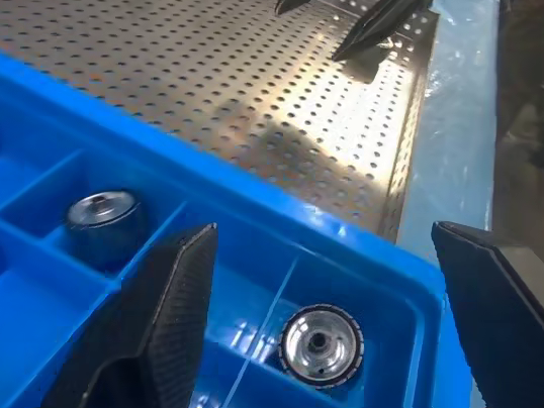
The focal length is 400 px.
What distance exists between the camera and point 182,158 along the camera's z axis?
0.17 meters

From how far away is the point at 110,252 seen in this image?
0.18 meters

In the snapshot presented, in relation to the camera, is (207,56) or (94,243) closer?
(94,243)

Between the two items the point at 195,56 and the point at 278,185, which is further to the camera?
the point at 195,56

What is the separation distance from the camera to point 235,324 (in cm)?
18.2

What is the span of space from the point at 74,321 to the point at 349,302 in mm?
118

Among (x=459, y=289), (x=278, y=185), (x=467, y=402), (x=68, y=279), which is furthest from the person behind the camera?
(x=278, y=185)

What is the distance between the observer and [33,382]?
122mm

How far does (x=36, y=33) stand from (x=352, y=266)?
0.31 m

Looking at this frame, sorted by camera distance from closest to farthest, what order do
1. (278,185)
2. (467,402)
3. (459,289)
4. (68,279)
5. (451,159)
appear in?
(459,289) < (467,402) < (68,279) < (278,185) < (451,159)

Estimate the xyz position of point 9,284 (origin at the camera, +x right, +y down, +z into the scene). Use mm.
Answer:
(-111, 34, 170)

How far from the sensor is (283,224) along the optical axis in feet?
0.55

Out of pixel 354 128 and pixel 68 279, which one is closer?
pixel 68 279

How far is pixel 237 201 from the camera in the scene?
171 millimetres

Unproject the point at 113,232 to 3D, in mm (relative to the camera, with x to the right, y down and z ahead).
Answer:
(-69, 13, 174)

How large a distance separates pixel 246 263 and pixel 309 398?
70mm

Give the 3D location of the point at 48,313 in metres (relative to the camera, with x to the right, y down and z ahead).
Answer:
(-0.093, 0.046, 0.166)

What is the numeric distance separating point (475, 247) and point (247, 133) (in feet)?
0.74

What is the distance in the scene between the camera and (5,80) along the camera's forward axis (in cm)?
18.4

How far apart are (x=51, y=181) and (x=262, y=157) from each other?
136 millimetres

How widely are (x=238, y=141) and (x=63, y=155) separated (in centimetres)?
11.7

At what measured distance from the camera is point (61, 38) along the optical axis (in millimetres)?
318

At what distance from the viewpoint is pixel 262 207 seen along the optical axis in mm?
167
